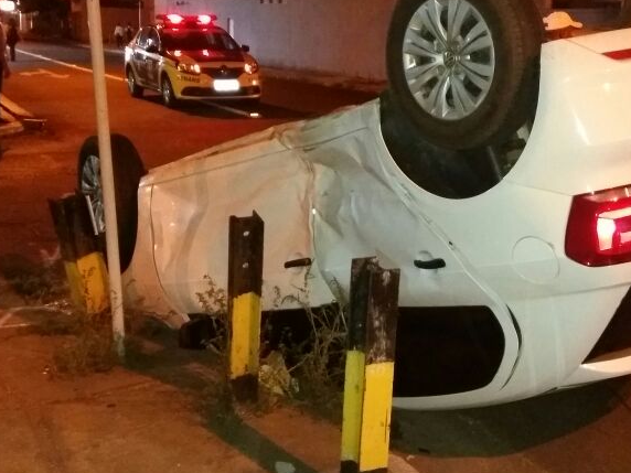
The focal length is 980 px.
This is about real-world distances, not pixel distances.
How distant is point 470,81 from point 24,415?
92.8 inches

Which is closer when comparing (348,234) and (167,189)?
(348,234)

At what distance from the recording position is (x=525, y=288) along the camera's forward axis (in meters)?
3.37

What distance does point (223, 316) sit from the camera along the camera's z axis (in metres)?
4.66

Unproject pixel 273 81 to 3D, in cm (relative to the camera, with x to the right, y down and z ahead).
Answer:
(-122, -452, 2858)

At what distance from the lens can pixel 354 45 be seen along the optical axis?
96.7ft

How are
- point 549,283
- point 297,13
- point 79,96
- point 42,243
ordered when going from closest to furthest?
point 549,283, point 42,243, point 79,96, point 297,13

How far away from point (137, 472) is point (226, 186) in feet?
4.88

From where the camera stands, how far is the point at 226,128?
15.2 metres

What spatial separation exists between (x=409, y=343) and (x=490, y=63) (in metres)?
1.20

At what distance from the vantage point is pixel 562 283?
3270mm

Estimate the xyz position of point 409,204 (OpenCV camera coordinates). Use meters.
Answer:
(0.36, -0.12, 3.73)

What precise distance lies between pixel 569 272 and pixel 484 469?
1064 mm

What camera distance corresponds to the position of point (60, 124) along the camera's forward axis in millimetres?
15474

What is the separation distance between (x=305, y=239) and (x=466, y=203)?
1.04m

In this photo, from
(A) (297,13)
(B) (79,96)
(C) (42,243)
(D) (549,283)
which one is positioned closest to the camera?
(D) (549,283)

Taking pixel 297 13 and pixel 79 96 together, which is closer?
pixel 79 96

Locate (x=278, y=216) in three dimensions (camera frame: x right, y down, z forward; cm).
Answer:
(-16, -9, 444)

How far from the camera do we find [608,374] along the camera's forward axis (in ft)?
11.7

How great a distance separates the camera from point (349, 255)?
13.4 ft

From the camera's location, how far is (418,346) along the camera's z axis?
3.88m

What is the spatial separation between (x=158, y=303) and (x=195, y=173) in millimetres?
744

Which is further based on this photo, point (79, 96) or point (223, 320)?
point (79, 96)
